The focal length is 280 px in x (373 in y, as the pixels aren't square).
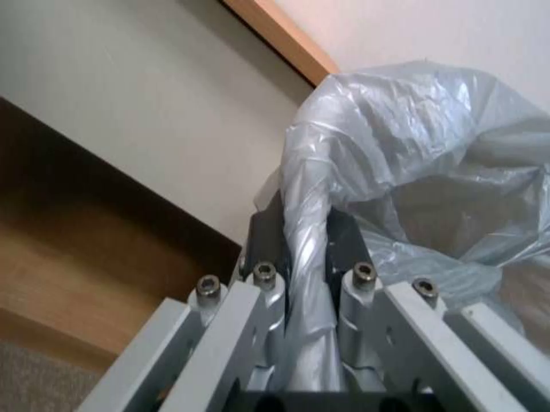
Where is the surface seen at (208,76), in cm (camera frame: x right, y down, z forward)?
(-5.2, -7.5, 21.7)

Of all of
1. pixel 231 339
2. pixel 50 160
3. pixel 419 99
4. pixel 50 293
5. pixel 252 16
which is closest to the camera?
pixel 231 339

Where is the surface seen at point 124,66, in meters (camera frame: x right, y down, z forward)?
(-0.115, -0.079, 0.212)

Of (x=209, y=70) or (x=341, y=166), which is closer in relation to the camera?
(x=341, y=166)

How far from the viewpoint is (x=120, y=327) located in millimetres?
384

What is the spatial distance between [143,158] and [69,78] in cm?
6.8

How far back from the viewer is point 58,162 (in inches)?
19.05

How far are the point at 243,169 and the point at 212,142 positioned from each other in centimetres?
3.3

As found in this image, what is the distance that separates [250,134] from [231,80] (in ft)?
0.120

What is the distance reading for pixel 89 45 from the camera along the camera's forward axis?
206mm

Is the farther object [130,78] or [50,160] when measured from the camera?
[50,160]

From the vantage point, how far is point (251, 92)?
0.224m

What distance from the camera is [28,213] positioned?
401mm

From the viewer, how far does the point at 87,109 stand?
22.4 centimetres

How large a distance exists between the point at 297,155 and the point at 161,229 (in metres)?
0.472

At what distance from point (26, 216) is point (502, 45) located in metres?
0.852

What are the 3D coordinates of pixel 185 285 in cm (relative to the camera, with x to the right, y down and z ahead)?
(-15.8, 10.8, 49.2)

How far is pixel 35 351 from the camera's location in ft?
1.166

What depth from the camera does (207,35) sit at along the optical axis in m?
0.206

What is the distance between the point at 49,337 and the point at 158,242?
196 mm

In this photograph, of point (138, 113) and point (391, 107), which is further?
point (138, 113)

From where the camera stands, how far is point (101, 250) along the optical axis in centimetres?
43.6

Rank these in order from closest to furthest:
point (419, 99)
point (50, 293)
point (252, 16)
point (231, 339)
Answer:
1. point (231, 339)
2. point (419, 99)
3. point (252, 16)
4. point (50, 293)
